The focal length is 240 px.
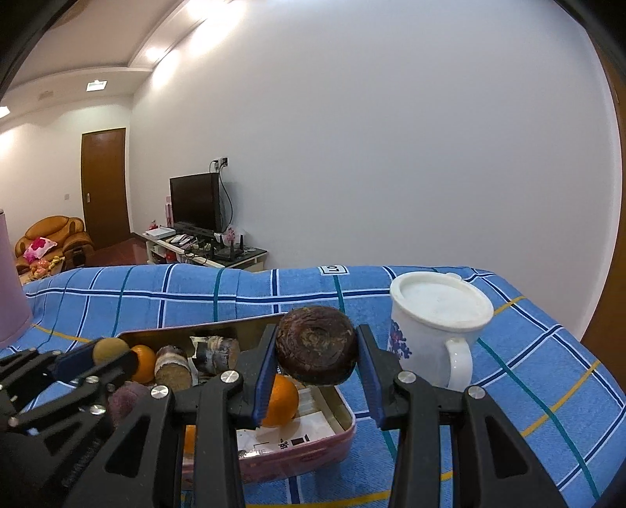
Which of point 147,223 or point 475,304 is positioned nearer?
point 475,304

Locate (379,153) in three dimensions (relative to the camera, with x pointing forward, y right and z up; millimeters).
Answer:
(1031, 306, 556)

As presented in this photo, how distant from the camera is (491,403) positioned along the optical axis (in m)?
0.055

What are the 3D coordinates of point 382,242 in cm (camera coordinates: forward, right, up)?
(116.4, 33.4, 13.7)

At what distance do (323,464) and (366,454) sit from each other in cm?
3.6

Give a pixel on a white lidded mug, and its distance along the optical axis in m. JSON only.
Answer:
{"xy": [434, 328], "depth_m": 0.159}

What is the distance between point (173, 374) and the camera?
17.6 cm

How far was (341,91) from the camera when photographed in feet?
3.305

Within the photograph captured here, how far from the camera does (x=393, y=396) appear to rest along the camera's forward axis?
0.232 ft

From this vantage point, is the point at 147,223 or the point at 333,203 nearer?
the point at 333,203

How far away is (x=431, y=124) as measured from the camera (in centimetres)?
84.6

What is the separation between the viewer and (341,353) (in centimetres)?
10.3

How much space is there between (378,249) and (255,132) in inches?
43.39

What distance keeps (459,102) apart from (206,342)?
1218mm

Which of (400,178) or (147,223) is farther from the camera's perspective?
(147,223)

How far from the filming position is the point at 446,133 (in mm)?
823

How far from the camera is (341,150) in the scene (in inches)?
44.45

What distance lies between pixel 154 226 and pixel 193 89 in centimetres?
148.4

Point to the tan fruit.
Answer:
[110, 348]
